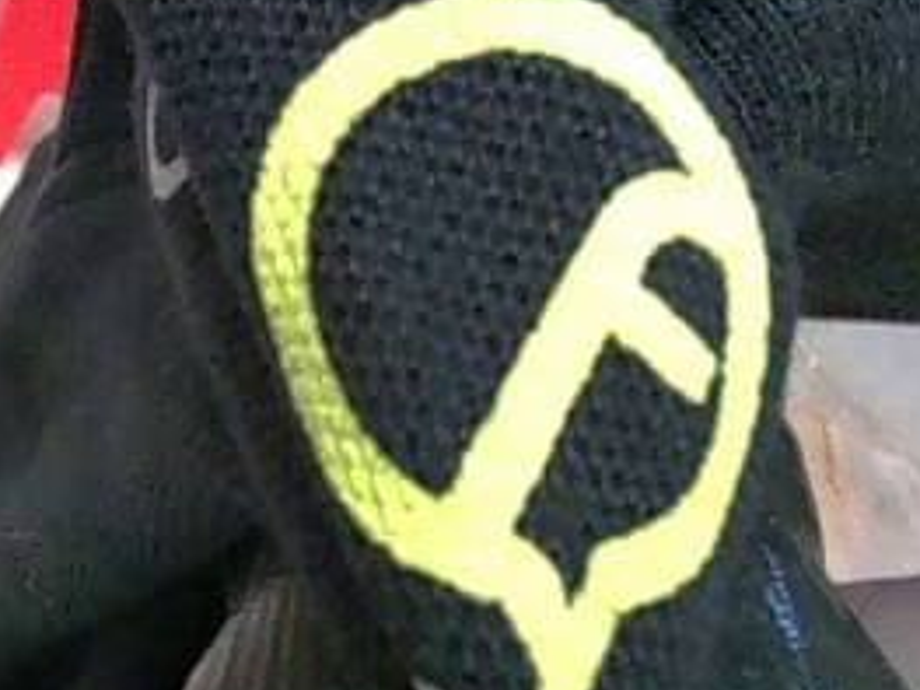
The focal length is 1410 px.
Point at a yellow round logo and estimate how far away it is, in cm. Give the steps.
Location: (460, 534)
Edge pixels: (314, 73), (722, 521)
Size in pixels = √((722 - 314)² + (521 - 73)²) = 606 px
Real size ≈ 2.6 cm
Distance from the camera = focal length · real size / size in pixels = 1410 · 2.6 / 606 = 6.0 cm
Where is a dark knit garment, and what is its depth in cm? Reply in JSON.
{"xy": [561, 22], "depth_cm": 6.0}
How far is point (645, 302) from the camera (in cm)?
6.0
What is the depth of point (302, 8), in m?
0.060
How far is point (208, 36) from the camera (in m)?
0.061
